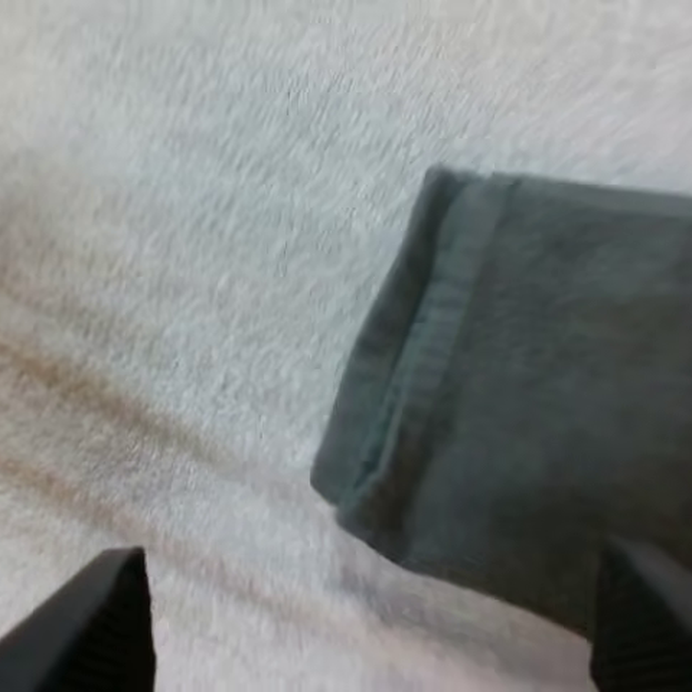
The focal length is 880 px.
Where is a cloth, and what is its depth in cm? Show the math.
Pixel: (555, 388)
Opposite edges: (499, 598), (634, 191)
Size in pixels = √((634 - 499)² + (598 - 191)²) = 429 px
True size ≈ 15.0 cm
Distance from the camera = focal length · true size / size in pixels = 880 · 15.0 / 429 = 30.8 cm
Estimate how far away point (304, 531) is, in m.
0.355
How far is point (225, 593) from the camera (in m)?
0.364
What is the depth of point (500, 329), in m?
0.316
